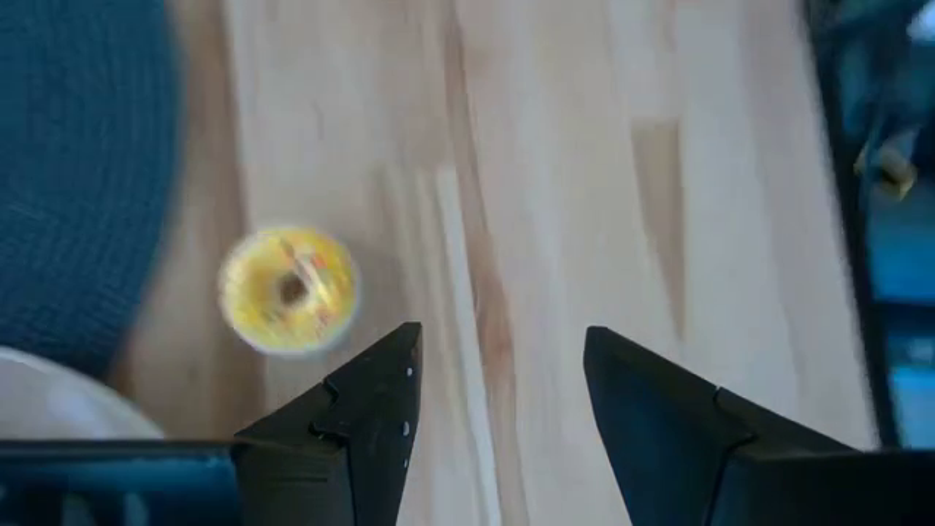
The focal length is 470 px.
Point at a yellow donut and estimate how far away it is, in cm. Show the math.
Position in the image: (289, 276)
Opposite edges: (221, 290), (358, 290)
Apparent size = 358 - 221 = 137 px
Real size ≈ 5.1 cm
Distance = focal length * real size / apparent size = 470 * 5.1 / 137 = 17.5 cm
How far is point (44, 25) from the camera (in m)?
0.179
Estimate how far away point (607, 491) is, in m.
0.230
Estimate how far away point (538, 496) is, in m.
0.220
